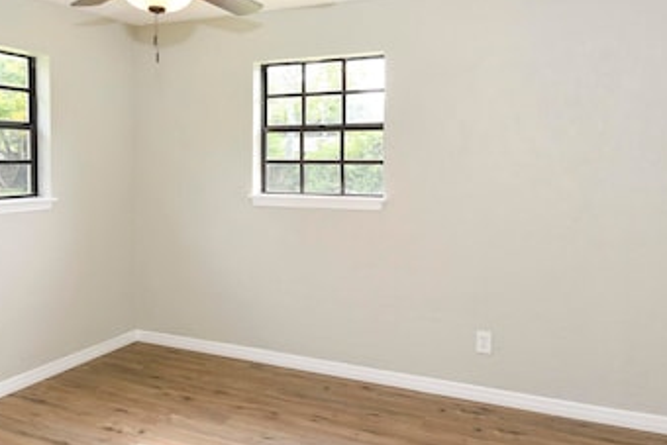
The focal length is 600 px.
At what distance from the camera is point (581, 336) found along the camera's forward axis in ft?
11.3

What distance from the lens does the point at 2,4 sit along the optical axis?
10.6 ft

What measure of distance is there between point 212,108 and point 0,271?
171 centimetres

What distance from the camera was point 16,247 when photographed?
353 cm

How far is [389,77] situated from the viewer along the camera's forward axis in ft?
12.0

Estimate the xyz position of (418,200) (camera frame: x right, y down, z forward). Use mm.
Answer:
(507, -145, 3684)

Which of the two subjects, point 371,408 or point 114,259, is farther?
point 114,259

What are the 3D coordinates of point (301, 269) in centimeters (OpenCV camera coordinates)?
(-23, 30, 403)

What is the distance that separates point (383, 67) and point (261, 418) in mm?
2187

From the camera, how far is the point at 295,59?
3.88m

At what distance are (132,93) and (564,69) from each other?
294cm

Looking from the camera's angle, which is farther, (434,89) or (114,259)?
(114,259)

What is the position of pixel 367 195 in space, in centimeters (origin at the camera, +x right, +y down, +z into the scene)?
(21, -19, 388)

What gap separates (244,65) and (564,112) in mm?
2043

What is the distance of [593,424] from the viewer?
3418 mm

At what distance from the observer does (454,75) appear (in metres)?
3.52

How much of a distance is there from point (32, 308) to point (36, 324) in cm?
11

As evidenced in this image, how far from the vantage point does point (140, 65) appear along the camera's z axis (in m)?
4.29

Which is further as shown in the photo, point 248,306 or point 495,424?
point 248,306

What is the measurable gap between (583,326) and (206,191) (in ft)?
8.24

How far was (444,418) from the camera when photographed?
3.44m
